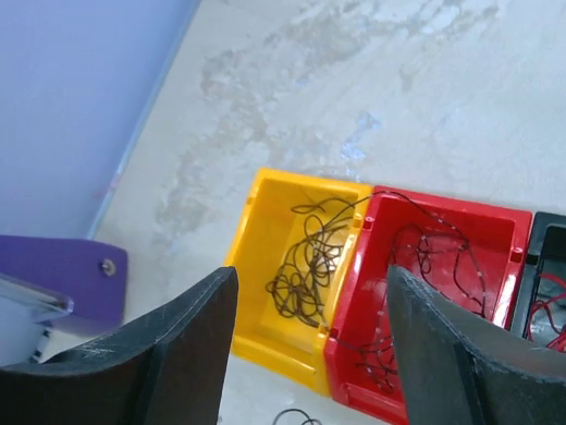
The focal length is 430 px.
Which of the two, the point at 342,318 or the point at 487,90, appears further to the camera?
the point at 487,90

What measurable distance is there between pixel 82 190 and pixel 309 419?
0.484m

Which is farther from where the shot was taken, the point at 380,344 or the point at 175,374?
the point at 380,344

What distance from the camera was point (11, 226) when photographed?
0.601 m

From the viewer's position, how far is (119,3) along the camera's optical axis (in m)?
0.654

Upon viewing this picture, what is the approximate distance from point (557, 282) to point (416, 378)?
11.07 inches

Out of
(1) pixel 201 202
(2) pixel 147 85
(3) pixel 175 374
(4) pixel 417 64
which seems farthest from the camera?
(2) pixel 147 85

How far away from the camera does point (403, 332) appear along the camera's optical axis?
0.388 feet

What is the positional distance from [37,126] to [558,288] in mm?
640

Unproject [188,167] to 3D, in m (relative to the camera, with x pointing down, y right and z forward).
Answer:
(-0.059, -0.124, 0.578)

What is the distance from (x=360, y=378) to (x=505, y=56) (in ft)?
1.108

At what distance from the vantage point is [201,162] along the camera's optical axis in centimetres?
56.9

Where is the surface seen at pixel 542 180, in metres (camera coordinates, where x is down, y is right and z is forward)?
(-0.028, 0.226, 0.357)

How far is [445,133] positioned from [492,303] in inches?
6.74

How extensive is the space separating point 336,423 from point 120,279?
32.9 centimetres

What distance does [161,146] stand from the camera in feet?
2.027

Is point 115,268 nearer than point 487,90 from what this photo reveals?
No

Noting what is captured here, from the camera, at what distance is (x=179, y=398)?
8.8 cm

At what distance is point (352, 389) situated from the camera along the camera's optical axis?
0.339 meters

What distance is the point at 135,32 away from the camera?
2.241 ft

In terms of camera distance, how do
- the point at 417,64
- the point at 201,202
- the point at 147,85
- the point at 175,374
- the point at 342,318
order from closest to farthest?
the point at 175,374 < the point at 342,318 < the point at 417,64 < the point at 201,202 < the point at 147,85

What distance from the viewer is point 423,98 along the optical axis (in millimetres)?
440

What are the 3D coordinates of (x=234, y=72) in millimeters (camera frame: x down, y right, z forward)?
(-191, -65, 595)
